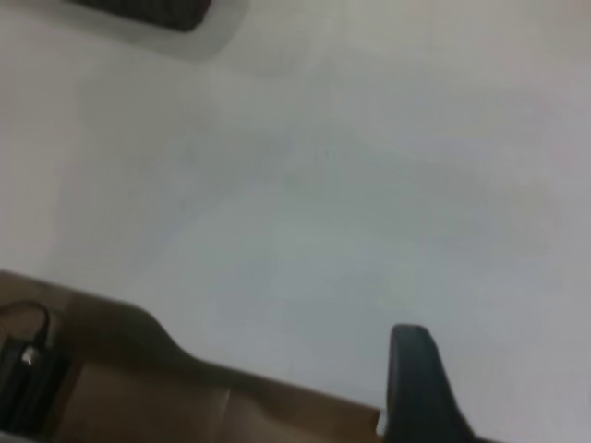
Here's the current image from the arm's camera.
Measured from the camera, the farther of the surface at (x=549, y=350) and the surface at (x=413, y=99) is the surface at (x=413, y=99).
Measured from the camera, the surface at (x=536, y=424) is 15.3 in away.
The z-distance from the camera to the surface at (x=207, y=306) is 16.4 in.
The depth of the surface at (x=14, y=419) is 46.9 in.
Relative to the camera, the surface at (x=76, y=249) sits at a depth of 17.0 in.
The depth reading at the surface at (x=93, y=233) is 17.1 in.
